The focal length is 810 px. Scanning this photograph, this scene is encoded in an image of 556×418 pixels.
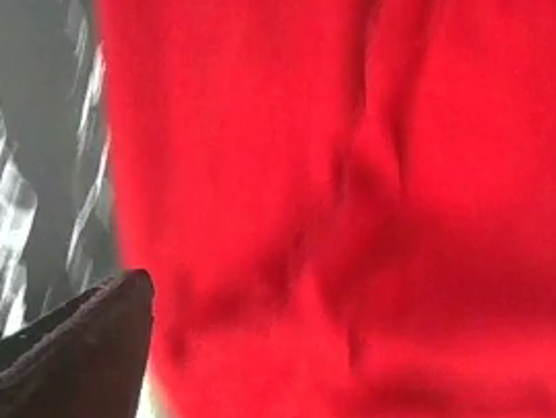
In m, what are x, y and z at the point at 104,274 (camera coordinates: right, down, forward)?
(-0.075, 0.028, 0.365)

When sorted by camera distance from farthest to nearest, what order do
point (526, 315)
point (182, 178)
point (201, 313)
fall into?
point (201, 313)
point (182, 178)
point (526, 315)

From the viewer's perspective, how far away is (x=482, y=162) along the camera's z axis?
0.905 feet

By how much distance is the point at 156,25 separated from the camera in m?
0.300

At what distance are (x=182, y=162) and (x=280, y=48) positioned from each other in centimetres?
6.1

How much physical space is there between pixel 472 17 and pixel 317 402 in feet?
0.576

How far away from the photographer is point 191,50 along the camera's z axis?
29.9 cm

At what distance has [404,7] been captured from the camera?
0.266 meters

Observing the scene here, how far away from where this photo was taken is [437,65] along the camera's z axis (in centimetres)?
26.9

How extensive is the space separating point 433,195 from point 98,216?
14.7 cm

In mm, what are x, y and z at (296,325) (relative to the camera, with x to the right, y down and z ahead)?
(8, 47, 333)

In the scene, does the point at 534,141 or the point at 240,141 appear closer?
the point at 534,141

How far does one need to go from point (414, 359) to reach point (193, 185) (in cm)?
11.1

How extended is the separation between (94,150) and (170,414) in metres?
0.130

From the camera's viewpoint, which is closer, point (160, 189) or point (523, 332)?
point (523, 332)

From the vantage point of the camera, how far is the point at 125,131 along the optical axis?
0.325 metres

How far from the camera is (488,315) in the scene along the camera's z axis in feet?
0.986

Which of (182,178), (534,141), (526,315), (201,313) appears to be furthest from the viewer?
(201,313)

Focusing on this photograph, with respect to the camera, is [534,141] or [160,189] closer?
[534,141]

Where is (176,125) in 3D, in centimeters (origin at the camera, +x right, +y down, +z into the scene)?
(-3.8, -3.2, 31.2)

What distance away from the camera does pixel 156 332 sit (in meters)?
0.359

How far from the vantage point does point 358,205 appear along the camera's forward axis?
0.300m

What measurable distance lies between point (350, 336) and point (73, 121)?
14.2 cm
